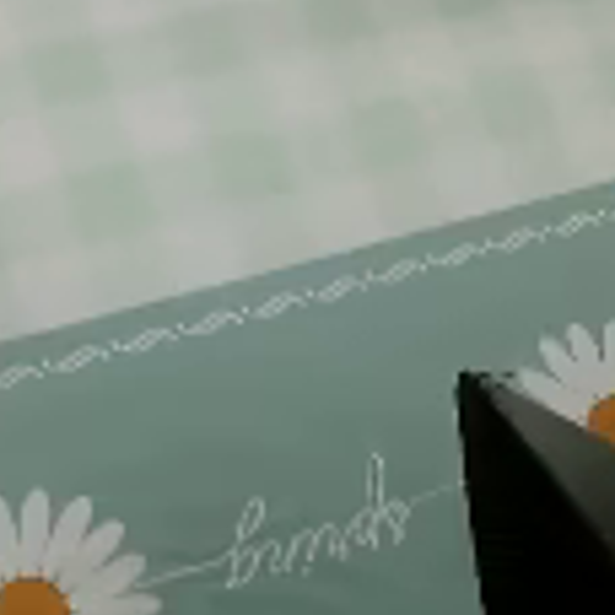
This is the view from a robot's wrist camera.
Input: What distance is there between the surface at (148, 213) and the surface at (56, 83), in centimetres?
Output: 8.7
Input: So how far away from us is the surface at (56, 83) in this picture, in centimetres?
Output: 67.2
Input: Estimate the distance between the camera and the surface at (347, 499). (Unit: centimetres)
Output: 63.9
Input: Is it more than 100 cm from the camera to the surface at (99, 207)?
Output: Nope
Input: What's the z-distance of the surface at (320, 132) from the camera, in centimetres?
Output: 69.5
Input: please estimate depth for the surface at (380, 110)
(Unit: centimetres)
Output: 70.6
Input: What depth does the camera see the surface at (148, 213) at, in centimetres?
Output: 66.1
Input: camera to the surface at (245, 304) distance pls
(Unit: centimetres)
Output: 65.7
